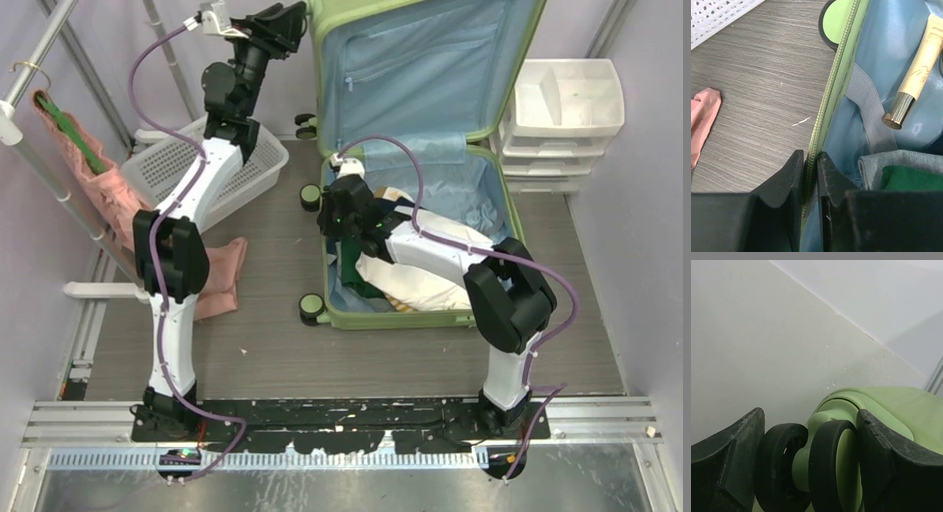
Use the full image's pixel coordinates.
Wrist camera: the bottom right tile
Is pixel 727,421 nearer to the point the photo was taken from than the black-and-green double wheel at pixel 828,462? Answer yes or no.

no

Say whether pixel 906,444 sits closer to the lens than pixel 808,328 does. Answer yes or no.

yes

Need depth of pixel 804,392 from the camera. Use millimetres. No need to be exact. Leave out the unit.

388

